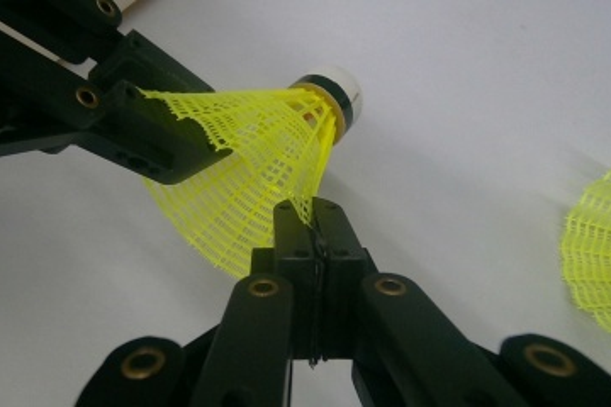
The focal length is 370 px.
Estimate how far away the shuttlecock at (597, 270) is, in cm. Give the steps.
Real size ≈ 5.5 cm
Endpoints: (597, 180), (597, 323)
Size in pixels = 323 - 180 = 143 px
Distance = focal length · real size / size in pixels = 370 · 5.5 / 143 = 14.2 cm
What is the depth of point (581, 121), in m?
0.17
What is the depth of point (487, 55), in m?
0.19
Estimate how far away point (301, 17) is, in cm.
21.2
